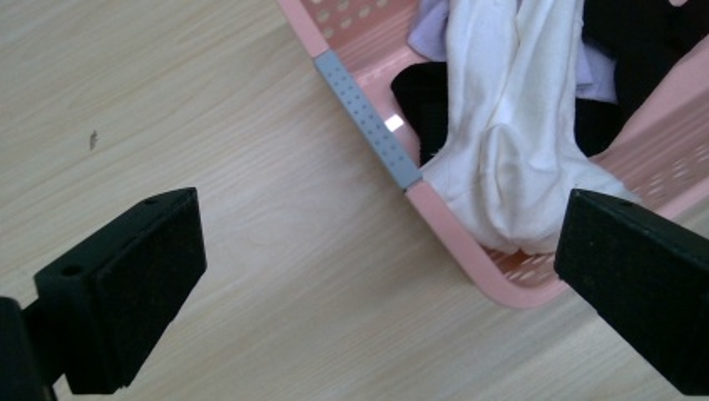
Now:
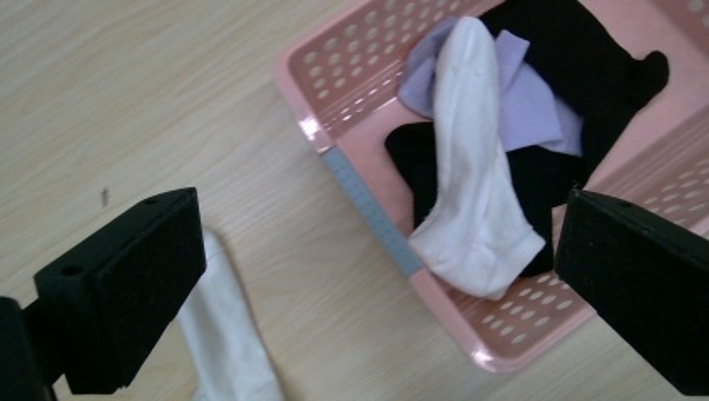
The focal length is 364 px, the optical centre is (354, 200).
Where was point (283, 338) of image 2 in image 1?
[266, 296]
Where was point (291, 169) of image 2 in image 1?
[290, 115]
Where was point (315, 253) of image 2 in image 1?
[309, 202]
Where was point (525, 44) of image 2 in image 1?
out of view
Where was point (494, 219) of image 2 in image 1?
[513, 154]
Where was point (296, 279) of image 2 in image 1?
[286, 231]
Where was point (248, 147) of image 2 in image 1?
[246, 93]
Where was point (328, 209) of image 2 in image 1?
[327, 157]
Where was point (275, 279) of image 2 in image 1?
[262, 230]
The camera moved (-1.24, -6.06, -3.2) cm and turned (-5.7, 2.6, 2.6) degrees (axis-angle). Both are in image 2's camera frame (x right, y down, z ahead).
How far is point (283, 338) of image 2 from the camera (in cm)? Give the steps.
Same point in image 1: (266, 296)
Lens distortion: small
Without the rotation = (266, 296) rotated by (5.7, -2.6, -2.6) degrees = (254, 263)
Disparity in y = 263 - 338 = -75 px
Pixels from centre = 263 - 200 = 63 px
Depth = (focal length * move down - pixels from centre * move ahead) / disparity = (364 * (-6.06) - 63 * (-3.2)) / (-75) = (-2205.84 - (-201.6)) / (-75) = -2004.24 / (-75) = 26.7 cm
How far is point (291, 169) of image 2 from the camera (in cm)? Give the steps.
Same point in image 1: (290, 115)
Lens distortion: small
Without the rotation = (290, 115) rotated by (5.7, -2.6, -2.6) degrees = (266, 78)
Disparity in y = 78 - 169 = -91 px
Pixels from centre = 78 - 200 = -122 px
Depth = (focal length * move down - pixels from centre * move ahead) / disparity = (364 * (-6.06) - (-122) * (-3.2)) / (-91) = (-2205.84 - 390.4) / (-91) = -2596.24 / (-91) = 28.5 cm
